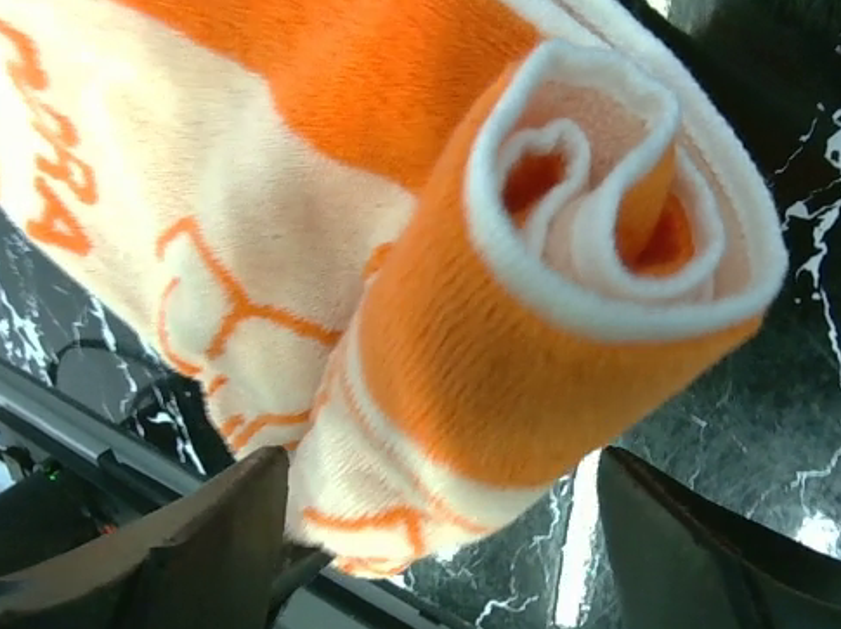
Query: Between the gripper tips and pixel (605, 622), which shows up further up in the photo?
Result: The gripper tips
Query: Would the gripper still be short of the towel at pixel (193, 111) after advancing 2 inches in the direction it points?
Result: Yes
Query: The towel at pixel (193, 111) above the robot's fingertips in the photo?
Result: Yes
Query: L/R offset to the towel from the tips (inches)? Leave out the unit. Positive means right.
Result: -2.3
